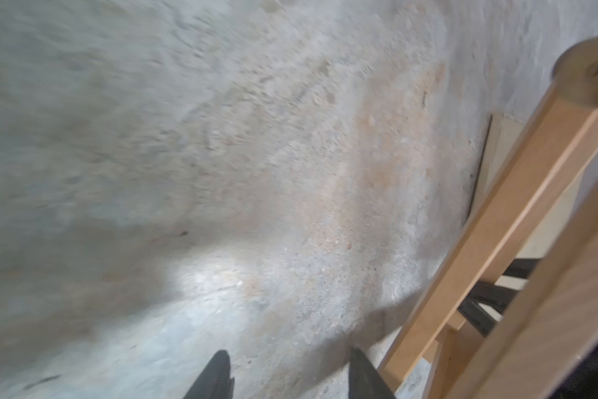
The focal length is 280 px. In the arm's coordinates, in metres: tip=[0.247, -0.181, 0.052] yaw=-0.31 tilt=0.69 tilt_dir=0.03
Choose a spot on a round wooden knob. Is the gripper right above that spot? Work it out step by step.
Round wooden knob: at (597, 69)
Where the gripper would land: (237, 296)
Offset right in the image ~ 0.070 m
Offset up in the image ~ 0.084 m
Image right, in the arm's axes = (cos(yaw), sin(yaw)) = (cos(-0.31), sin(-0.31)) = (0.952, -0.305)
Image up, in the arm's axes = (-sin(yaw), cos(yaw)) = (0.305, 0.952)
Move = offset right * image right + offset up * image up = 0.070 * (0.952, -0.305) + 0.084 * (0.305, 0.952) = (0.092, 0.059) m
Goal = tip + move = (0.247, -0.181) + (0.092, 0.059) = (0.339, -0.122) m
Length of the move = sqrt(0.092**2 + 0.059**2) = 0.109 m
Lined up (within 0.02 m)? 0.109 >= 0.02, so no
